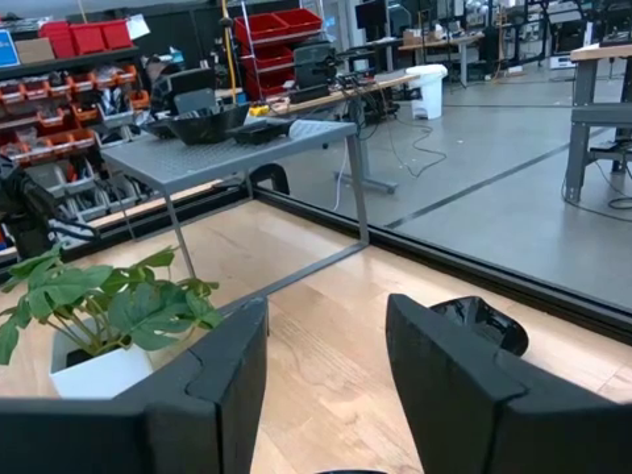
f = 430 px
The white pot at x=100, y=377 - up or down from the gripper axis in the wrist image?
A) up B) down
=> B
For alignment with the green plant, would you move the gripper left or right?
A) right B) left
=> B
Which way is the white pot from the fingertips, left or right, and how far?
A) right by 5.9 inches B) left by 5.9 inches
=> B
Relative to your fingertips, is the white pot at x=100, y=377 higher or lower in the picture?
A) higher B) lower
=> B
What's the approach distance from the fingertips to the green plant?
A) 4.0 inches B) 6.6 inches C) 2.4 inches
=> B
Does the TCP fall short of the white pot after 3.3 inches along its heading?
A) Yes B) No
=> A
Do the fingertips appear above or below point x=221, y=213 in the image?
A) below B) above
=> A
